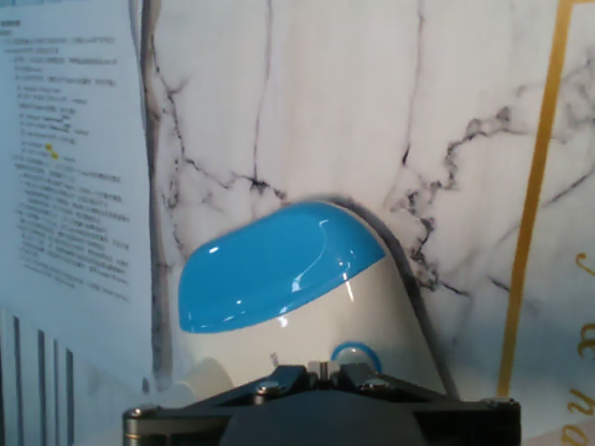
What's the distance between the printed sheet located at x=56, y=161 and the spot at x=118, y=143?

8.1 cm

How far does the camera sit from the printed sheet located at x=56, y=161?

43.4 cm

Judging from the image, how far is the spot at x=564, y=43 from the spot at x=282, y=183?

15.8 cm

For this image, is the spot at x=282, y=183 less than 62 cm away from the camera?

yes

